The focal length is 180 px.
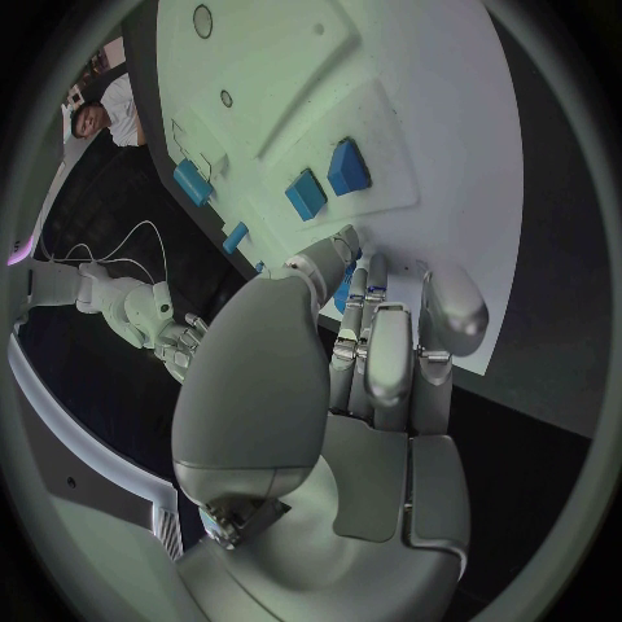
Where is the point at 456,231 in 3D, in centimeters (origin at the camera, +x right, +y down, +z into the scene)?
(8.0, -3.6, 7.5)

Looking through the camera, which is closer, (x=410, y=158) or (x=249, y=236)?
(x=410, y=158)

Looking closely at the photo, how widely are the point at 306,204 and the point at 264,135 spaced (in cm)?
5.3

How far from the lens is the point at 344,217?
0.379 ft

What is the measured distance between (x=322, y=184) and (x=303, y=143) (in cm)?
2.5

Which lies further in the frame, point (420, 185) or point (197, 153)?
point (197, 153)

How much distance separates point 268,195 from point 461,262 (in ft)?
0.563

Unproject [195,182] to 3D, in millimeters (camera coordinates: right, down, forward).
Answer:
(-171, -150, 195)

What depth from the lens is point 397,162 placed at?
0.218 ft

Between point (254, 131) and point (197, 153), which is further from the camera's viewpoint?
point (197, 153)

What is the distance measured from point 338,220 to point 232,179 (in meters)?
0.143

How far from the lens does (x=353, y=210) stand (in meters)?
0.106

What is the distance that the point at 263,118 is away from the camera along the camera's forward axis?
0.085 m

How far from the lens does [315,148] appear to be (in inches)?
3.30

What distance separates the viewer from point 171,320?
296 millimetres

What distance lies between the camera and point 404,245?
0.353 feet

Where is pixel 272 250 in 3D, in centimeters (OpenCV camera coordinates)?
(-5.7, -6.9, 23.9)

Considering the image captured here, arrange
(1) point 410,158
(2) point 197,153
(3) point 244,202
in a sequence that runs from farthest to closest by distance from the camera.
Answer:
1. (3) point 244,202
2. (2) point 197,153
3. (1) point 410,158

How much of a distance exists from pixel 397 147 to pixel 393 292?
108 mm

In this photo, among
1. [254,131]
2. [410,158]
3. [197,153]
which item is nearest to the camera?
[410,158]

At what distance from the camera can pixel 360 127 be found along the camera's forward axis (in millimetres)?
62

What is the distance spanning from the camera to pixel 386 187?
7.9cm
